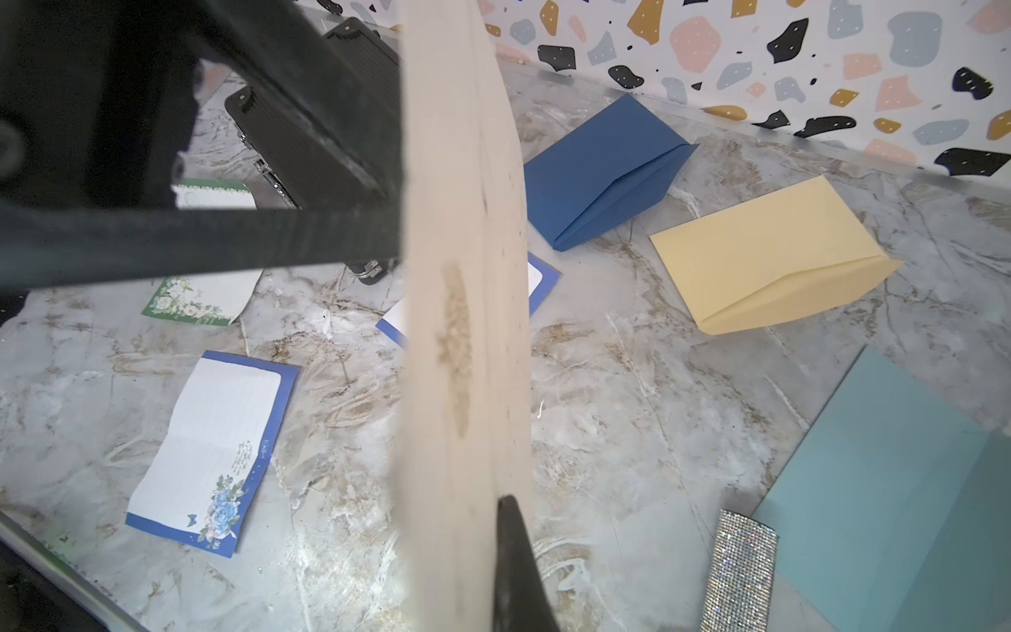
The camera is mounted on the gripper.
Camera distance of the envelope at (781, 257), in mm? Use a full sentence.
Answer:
Along the camera's viewing axis, the envelope at (781, 257) is 382 mm out.
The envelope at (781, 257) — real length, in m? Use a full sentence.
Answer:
The span of the envelope at (781, 257) along its longest direction is 0.216 m.
